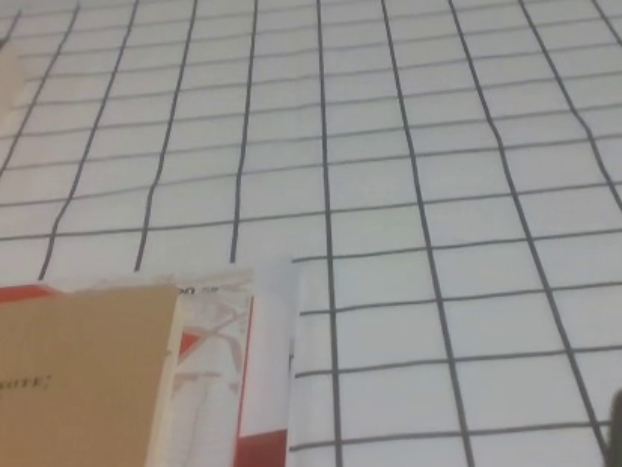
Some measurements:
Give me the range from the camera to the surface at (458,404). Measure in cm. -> 34.7 centimetres
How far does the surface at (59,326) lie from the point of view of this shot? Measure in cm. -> 37.0 centimetres
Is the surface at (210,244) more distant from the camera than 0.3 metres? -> Yep
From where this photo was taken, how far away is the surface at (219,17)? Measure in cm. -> 67.7 centimetres
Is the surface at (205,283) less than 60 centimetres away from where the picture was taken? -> Yep
